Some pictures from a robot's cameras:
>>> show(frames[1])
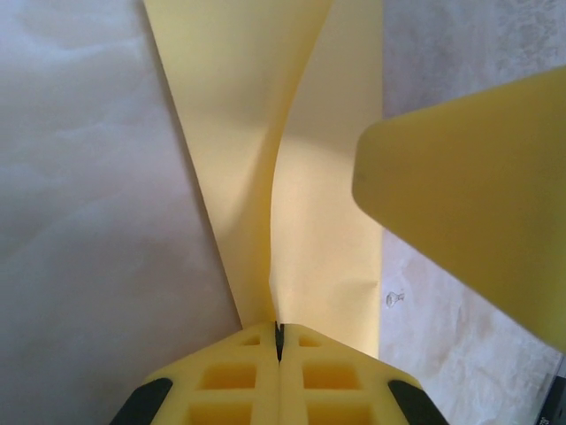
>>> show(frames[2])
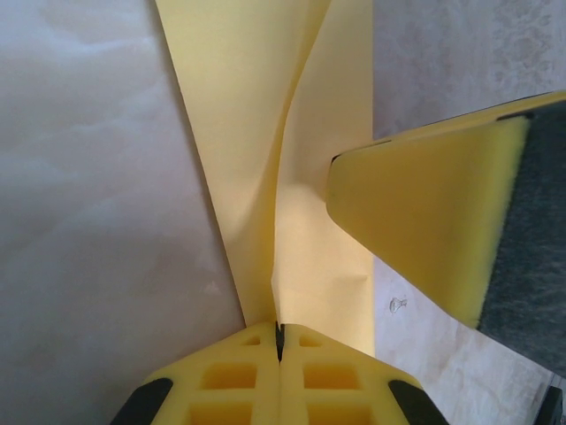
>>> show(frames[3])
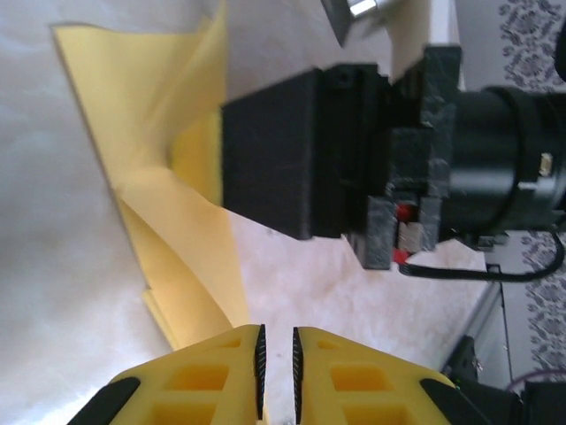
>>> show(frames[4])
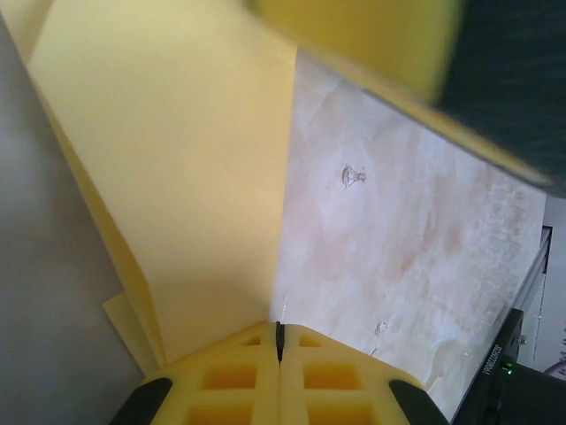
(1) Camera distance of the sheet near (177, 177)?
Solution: About 69 mm.
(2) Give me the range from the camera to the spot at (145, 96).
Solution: About 62 mm.
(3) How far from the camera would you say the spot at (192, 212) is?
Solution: About 73 mm.
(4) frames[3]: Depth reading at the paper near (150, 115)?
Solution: About 149 mm.
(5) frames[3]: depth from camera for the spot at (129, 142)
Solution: About 142 mm.
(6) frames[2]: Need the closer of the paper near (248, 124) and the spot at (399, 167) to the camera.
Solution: The spot at (399, 167).
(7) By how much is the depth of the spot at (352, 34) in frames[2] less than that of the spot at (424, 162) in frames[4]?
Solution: 39 mm.
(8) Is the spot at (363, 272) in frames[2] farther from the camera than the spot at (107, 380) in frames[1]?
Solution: Yes.
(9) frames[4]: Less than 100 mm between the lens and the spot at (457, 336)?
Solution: No.
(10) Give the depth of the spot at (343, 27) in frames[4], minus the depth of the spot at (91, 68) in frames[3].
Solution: -82 mm.
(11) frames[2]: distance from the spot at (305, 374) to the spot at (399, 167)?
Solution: About 46 mm.
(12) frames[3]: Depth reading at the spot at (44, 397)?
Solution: About 117 mm.
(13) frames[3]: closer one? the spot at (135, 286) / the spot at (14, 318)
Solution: The spot at (14, 318).
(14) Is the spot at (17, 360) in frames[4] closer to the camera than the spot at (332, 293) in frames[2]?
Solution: Yes.
